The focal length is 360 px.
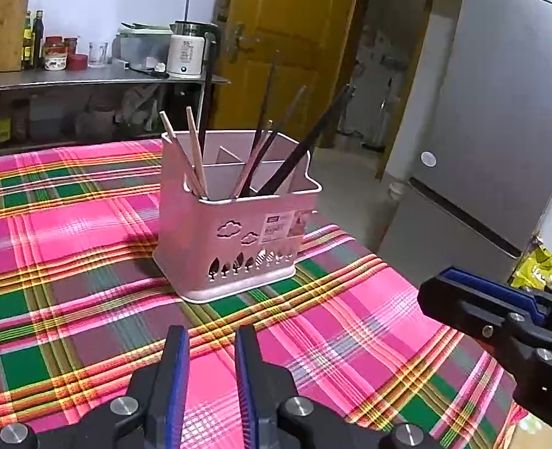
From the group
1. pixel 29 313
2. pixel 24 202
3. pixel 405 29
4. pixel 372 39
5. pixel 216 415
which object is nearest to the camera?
pixel 216 415

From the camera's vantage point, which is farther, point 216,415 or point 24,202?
point 24,202

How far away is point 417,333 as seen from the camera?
0.388 m

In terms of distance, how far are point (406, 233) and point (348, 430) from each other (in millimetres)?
1302

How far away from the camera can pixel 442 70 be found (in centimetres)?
258.9

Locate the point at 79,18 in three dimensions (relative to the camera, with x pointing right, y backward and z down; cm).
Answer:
(-84.0, -127.2, -96.0)

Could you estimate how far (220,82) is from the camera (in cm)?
144.7

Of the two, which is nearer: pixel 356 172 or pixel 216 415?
pixel 216 415

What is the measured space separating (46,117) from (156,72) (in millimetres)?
537

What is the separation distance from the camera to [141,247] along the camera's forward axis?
1.277ft

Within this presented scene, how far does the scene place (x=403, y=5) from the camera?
295.4 centimetres

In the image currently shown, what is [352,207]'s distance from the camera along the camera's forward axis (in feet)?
8.273

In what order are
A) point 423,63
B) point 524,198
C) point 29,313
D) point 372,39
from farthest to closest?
1. point 372,39
2. point 423,63
3. point 524,198
4. point 29,313

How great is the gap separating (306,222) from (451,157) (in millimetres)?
933

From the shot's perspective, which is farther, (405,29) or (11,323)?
(405,29)

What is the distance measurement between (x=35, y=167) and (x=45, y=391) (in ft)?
1.407

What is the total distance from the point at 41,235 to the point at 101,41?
4.806 ft

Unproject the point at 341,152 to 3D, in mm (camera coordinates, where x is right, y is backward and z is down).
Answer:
(686, -3639, -735)

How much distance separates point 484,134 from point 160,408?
3.941ft

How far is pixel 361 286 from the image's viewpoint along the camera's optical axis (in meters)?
0.433

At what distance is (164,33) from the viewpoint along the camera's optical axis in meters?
1.349

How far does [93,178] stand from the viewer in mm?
502

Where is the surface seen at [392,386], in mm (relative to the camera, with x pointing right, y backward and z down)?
(117, -311, 152)
